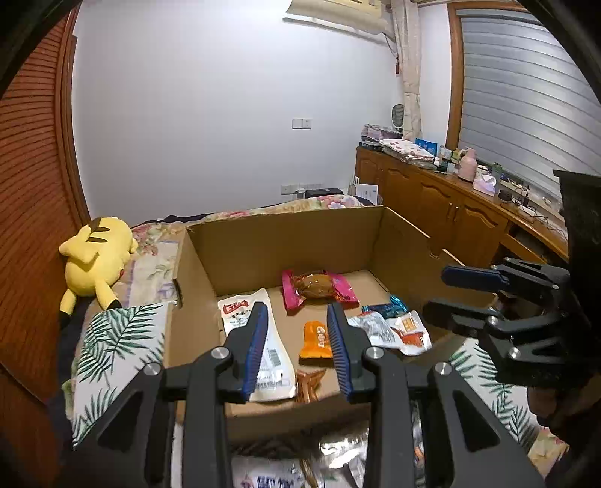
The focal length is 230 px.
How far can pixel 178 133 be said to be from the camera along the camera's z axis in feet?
4.71

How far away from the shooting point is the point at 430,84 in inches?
54.38

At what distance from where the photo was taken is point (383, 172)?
5.929ft

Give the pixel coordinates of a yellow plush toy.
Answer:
(95, 259)

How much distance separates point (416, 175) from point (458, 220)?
0.47 m

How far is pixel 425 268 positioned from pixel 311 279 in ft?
0.54

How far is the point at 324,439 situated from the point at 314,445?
0.45 inches

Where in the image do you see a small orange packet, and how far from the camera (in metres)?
(315, 340), 0.273 metres

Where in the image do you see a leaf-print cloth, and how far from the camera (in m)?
(113, 349), 0.225 m

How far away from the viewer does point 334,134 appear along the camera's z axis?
1.91 meters

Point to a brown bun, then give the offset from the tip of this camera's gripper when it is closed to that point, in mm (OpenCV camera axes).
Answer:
(319, 287), offset (31, 20, 197)

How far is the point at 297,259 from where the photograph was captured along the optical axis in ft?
1.15

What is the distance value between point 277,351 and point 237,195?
1.84 meters

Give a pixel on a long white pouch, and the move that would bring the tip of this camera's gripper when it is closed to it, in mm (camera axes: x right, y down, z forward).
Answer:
(274,370), offset (-26, 98, 97)

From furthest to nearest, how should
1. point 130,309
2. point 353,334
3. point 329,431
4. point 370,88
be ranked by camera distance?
point 370,88
point 130,309
point 329,431
point 353,334

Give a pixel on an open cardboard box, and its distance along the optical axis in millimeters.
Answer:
(262,244), 319 millimeters

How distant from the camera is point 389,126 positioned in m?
2.03

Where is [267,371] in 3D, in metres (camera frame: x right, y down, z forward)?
(-0.034, 0.133, 0.227)

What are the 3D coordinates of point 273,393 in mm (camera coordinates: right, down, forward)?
(-26, 151, 207)

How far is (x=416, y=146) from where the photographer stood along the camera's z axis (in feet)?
5.24

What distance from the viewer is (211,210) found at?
1.89 m

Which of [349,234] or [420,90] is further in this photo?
[420,90]
